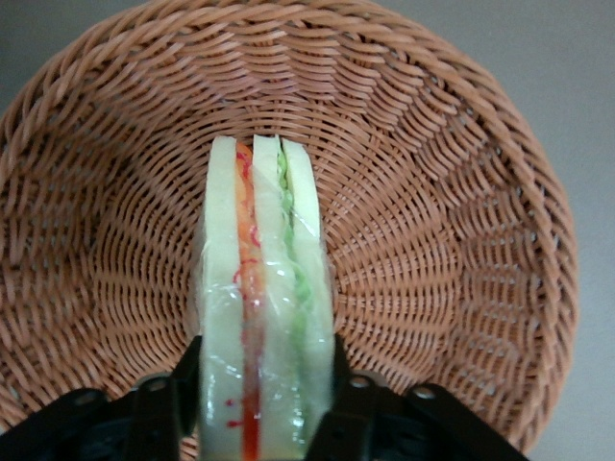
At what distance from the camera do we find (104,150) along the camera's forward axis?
0.193 m

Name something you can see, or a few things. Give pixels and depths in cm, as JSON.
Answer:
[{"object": "basket", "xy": [452, 250], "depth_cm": 21.0}, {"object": "sandwich", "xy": [264, 278], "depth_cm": 14.0}]

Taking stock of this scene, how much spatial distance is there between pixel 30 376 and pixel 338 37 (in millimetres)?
233

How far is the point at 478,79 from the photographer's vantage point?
0.158 metres

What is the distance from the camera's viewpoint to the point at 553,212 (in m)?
0.167

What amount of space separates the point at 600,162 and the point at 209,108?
22.3 centimetres

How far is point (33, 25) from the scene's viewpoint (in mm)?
212

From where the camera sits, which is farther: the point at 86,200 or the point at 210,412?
the point at 86,200

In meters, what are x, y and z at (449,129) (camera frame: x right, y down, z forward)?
(0.067, -0.051, 0.179)

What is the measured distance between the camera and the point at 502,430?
0.615 ft

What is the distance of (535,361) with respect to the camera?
7.11 inches

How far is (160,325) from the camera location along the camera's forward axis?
22.5 cm

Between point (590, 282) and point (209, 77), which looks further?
point (590, 282)

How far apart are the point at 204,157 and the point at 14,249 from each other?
10.5 centimetres

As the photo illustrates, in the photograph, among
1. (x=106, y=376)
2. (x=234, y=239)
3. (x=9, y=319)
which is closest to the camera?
(x=234, y=239)

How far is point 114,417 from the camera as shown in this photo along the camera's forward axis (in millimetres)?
103

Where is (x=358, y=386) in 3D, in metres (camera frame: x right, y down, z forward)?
(0.016, 0.048, 0.119)
